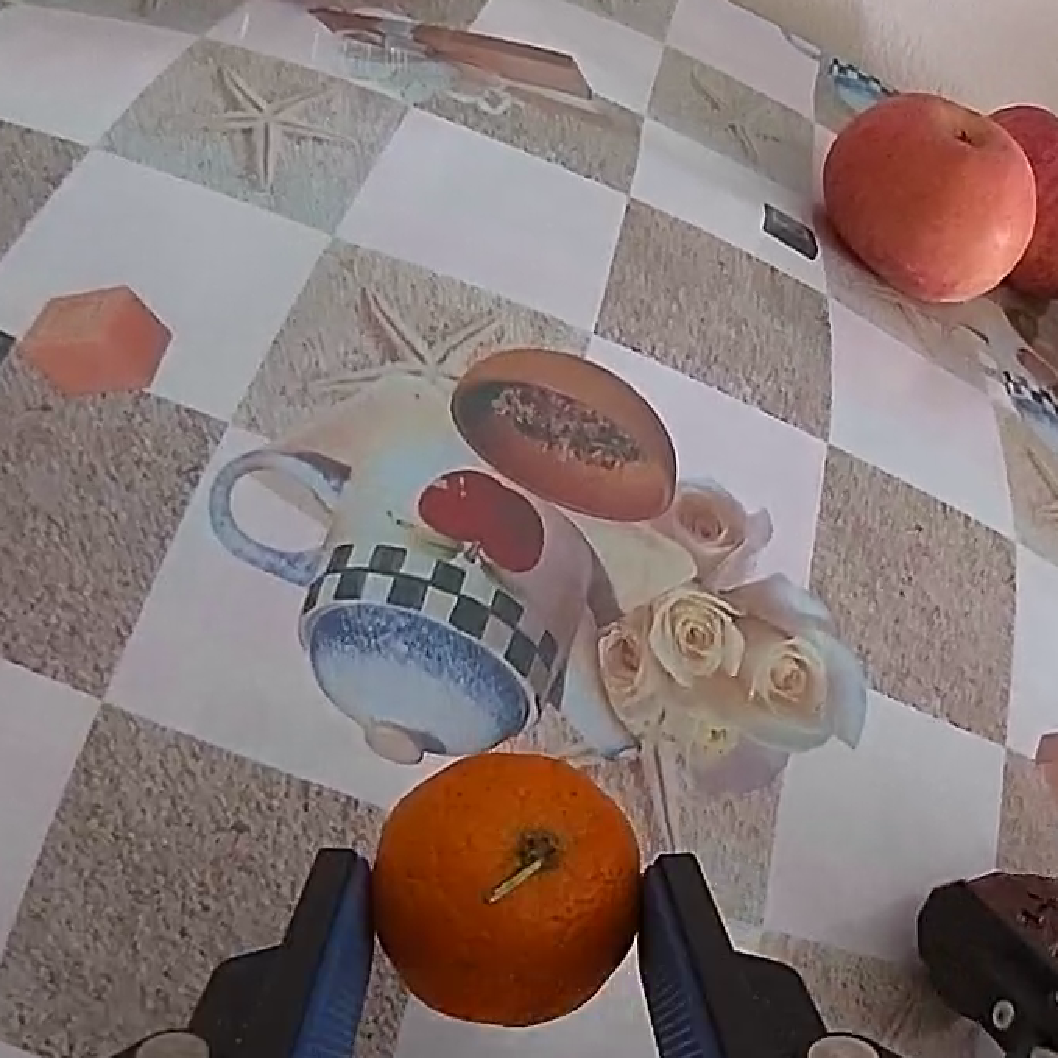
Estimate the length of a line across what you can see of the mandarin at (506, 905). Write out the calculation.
Real size ≈ 3.5 cm
Opposite edges: (506, 753), (506, 1024)
Size in pixels = 1024 − 753 = 271 px
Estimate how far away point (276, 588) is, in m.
0.176
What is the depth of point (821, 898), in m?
0.188
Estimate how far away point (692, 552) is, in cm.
21.0
